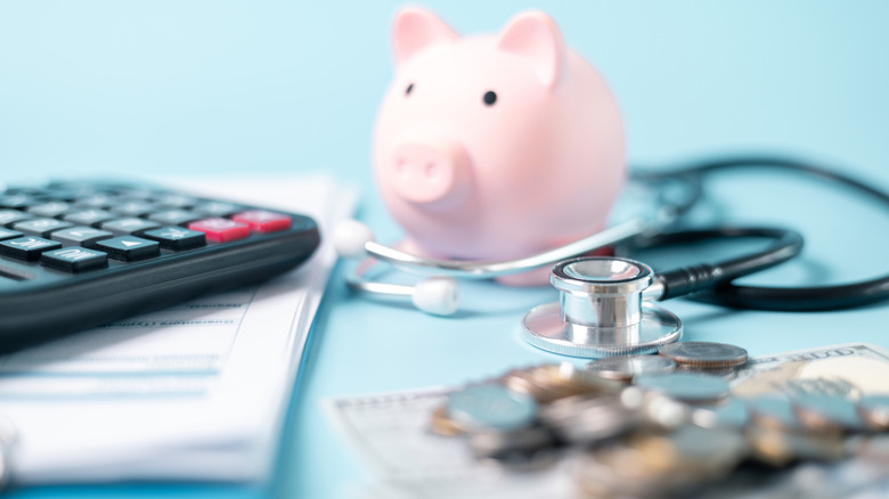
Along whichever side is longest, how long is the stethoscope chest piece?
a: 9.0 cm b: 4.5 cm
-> b
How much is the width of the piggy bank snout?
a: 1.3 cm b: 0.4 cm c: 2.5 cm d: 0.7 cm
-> c
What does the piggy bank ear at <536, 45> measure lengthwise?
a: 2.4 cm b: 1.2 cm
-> a
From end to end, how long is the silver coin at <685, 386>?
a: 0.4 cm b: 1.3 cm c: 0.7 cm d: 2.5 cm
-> d
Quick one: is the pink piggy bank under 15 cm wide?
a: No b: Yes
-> b
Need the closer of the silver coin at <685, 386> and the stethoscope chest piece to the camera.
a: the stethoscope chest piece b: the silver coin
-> b
